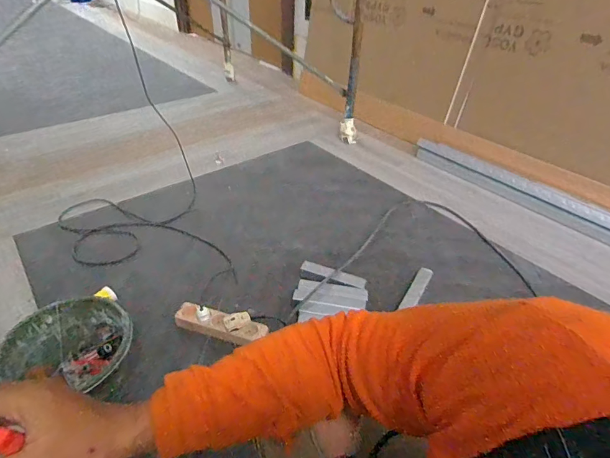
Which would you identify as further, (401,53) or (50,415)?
(401,53)

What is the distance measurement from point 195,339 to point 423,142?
136.4cm

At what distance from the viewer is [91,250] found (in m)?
1.207

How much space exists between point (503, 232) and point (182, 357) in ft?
3.915

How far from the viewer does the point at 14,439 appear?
0.267 m

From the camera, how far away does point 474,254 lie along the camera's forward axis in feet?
4.131

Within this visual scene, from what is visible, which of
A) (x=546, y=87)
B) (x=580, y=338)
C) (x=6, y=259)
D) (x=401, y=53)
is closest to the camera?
(x=580, y=338)

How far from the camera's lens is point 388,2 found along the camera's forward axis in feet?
5.890

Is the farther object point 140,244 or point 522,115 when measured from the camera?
point 522,115

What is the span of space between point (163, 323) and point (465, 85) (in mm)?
1617

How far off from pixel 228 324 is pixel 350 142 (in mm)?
1287

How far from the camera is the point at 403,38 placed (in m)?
1.837

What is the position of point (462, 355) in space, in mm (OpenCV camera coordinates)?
(99, 80, 235)

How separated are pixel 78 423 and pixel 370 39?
6.738 ft

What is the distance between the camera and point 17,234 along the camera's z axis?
1.265m

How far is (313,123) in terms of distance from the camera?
2.206 meters

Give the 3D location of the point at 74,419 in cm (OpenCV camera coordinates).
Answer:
(-18.1, 15.0, 29.3)

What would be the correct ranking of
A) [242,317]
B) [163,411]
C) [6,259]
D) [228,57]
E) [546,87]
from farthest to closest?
[228,57], [546,87], [6,259], [242,317], [163,411]

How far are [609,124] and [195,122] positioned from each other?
6.260 ft

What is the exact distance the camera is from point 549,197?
143.9 centimetres

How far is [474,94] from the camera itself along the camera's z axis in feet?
5.619

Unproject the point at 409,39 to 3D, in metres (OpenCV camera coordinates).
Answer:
(0.510, -0.925, 1.823)
